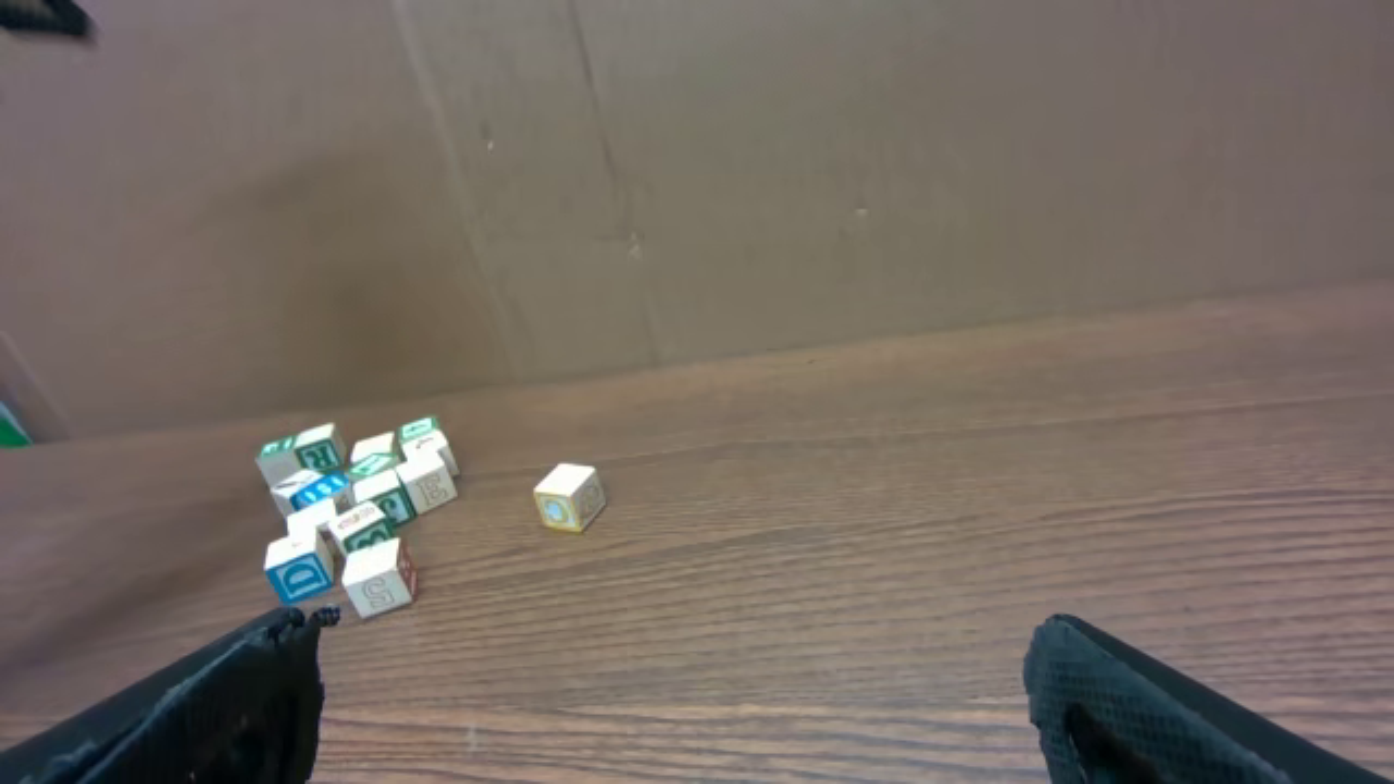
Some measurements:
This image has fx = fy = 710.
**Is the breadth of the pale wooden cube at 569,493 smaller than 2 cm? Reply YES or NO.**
NO

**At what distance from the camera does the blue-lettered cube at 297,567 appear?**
43.0 cm

